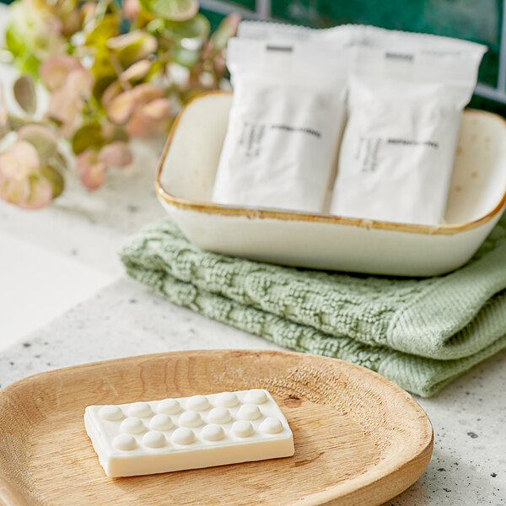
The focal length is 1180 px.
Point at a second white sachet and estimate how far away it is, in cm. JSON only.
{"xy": [403, 128], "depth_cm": 55.1}
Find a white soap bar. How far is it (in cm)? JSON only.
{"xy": [187, 432], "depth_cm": 43.4}
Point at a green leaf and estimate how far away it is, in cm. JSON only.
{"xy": [188, 29], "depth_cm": 67.1}
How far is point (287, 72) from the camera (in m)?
0.572
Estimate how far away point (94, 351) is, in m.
0.527
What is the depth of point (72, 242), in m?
0.628
